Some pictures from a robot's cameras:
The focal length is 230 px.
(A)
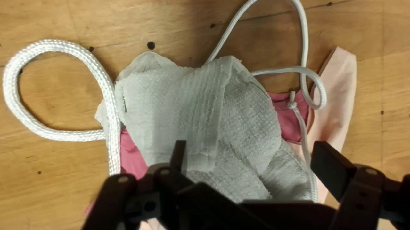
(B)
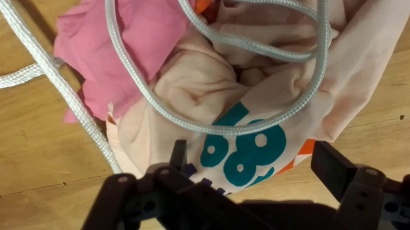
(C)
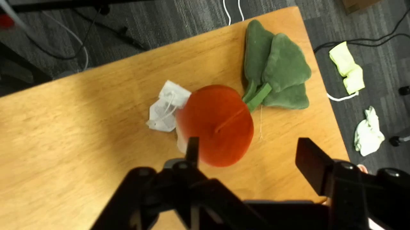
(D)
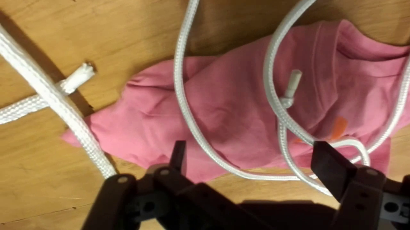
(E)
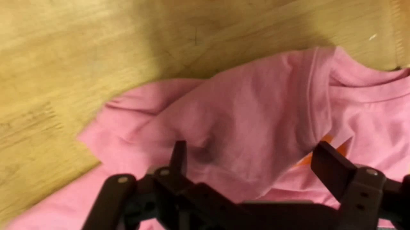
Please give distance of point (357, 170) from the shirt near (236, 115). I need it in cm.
7.2 cm.
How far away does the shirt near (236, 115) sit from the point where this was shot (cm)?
15.4 cm.
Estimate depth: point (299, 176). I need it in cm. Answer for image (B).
31.0 cm.
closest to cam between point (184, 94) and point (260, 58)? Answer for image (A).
Point (184, 94).
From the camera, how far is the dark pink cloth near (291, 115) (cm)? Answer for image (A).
31.4 cm.
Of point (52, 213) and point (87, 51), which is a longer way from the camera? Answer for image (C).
Point (87, 51).
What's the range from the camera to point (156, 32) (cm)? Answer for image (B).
16.6 cm.
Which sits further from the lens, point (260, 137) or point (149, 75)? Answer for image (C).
Point (260, 137).
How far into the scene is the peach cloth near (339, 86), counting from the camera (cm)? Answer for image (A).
31.4 cm.
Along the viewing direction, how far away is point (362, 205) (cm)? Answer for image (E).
8.6 cm.
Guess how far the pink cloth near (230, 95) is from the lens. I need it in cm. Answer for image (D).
19.5 cm.
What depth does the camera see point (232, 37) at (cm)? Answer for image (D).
18.9 cm.
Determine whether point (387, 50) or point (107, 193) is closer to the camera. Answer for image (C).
Point (107, 193).
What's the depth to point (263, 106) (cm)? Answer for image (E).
15.7 cm.
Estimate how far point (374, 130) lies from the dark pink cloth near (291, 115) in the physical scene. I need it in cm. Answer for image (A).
13.1 cm.
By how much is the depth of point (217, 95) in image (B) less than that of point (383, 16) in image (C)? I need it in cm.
146.1 cm.
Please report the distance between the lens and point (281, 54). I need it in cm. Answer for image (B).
15.4 cm.
